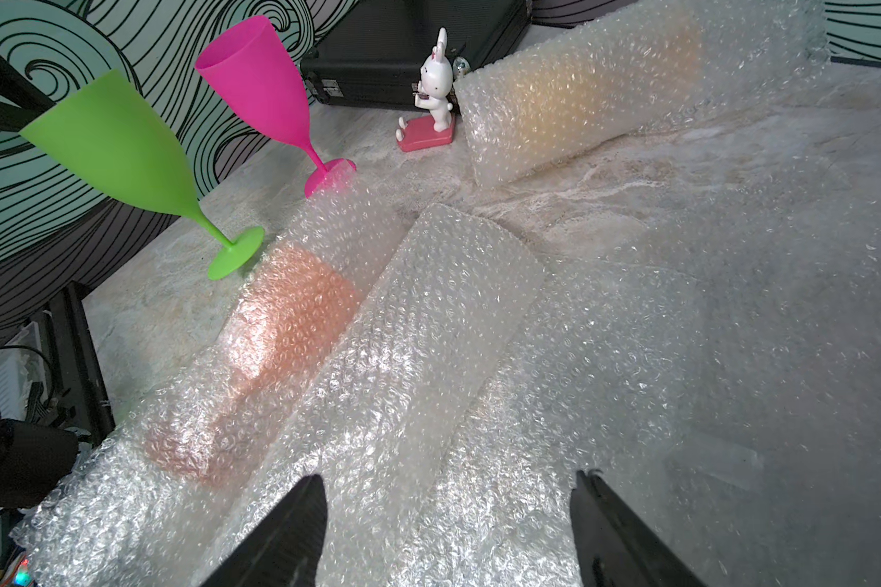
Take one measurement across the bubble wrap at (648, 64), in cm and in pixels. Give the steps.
Actual size ≈ 31.8 cm
Opposite edges: (463, 124), (819, 10)
Apparent size = √((819 − 463)² + (124 − 10)²) = 374 px
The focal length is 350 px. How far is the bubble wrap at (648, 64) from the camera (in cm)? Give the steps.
Depth = focal length × actual size ÷ apparent size = 350 × 31.8 ÷ 374 = 29.8 cm
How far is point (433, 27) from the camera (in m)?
0.48
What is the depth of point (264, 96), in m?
0.36
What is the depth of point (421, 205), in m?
0.39
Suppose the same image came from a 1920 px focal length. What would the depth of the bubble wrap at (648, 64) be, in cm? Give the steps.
Depth = focal length × actual size ÷ apparent size = 1920 × 31.8 ÷ 374 = 163.3 cm
